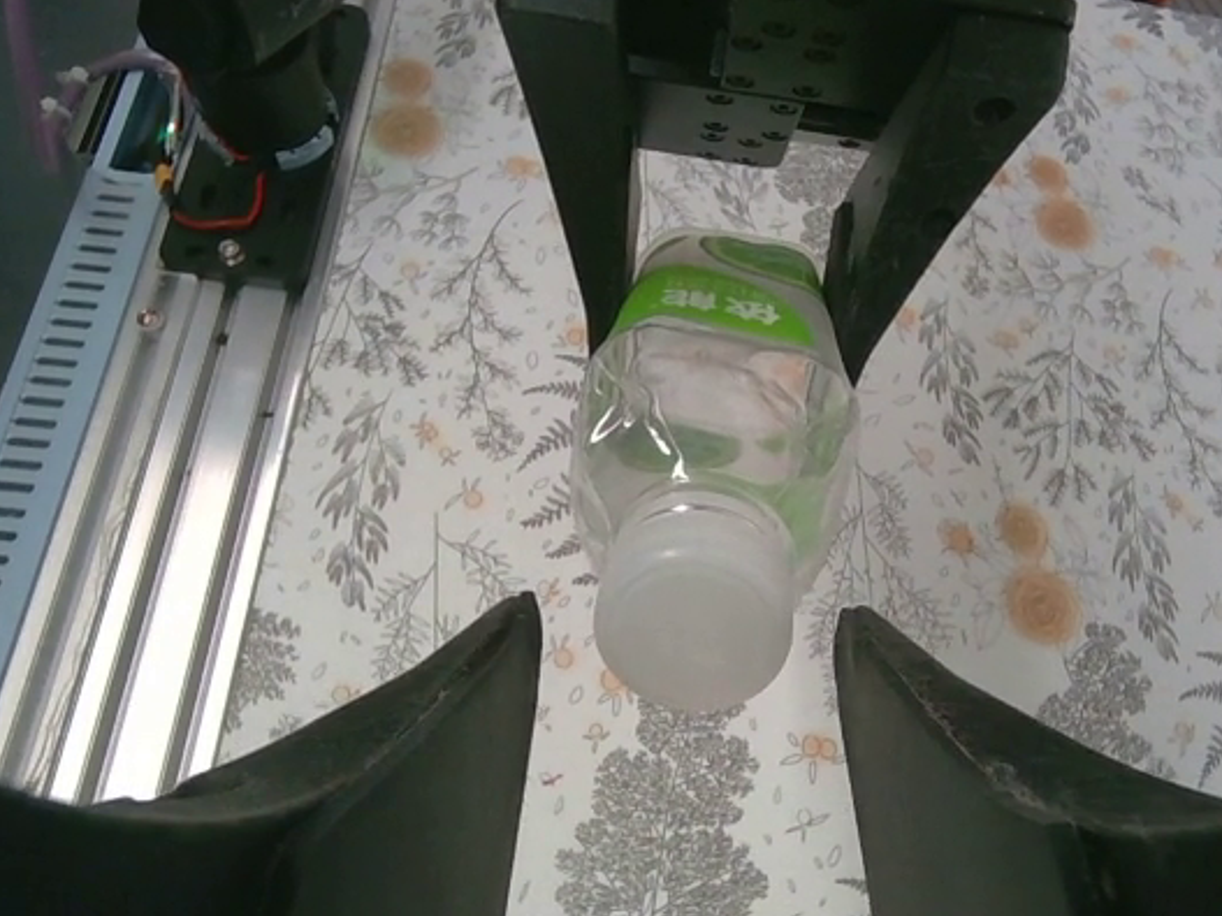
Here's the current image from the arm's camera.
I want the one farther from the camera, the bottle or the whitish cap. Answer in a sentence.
The bottle lies farther out.
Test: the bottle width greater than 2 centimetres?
yes
